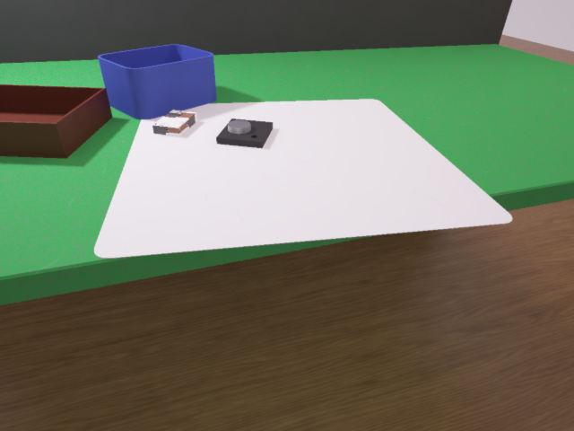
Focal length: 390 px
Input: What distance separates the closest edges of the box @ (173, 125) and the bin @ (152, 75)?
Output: 21 millimeters.
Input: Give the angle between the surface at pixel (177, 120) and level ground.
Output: 1°.
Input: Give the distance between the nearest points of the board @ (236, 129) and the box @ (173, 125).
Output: 53 millimeters.
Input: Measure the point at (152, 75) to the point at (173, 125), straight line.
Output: 91 millimeters.
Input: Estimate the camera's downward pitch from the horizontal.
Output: 34°.
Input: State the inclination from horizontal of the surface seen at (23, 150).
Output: 90°.
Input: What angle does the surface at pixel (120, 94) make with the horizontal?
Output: 90°.
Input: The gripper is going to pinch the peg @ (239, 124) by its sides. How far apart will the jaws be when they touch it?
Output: 31 millimeters.
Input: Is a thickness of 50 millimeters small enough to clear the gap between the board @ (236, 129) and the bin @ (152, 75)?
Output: Yes.
